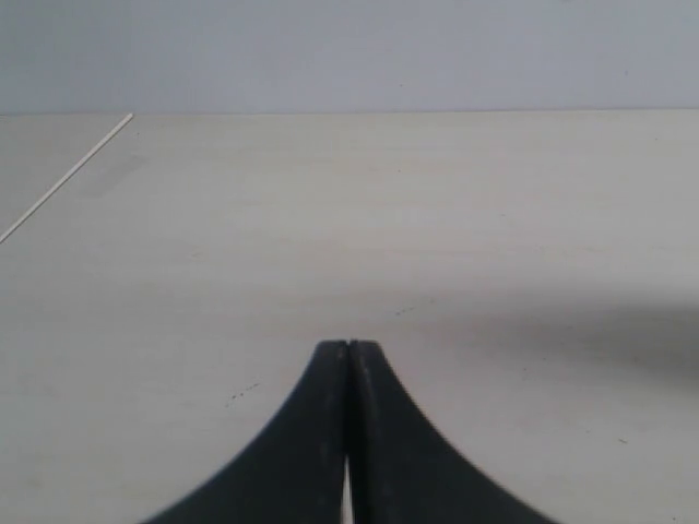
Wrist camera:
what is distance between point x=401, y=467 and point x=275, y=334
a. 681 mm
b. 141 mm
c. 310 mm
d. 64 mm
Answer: c. 310 mm
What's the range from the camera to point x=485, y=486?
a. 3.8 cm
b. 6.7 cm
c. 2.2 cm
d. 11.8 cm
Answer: b. 6.7 cm
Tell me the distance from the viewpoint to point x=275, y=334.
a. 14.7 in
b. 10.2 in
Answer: a. 14.7 in
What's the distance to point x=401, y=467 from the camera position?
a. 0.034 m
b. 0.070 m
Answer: b. 0.070 m
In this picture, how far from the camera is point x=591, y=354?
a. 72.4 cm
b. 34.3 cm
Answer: b. 34.3 cm
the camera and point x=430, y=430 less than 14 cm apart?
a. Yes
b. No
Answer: a. Yes
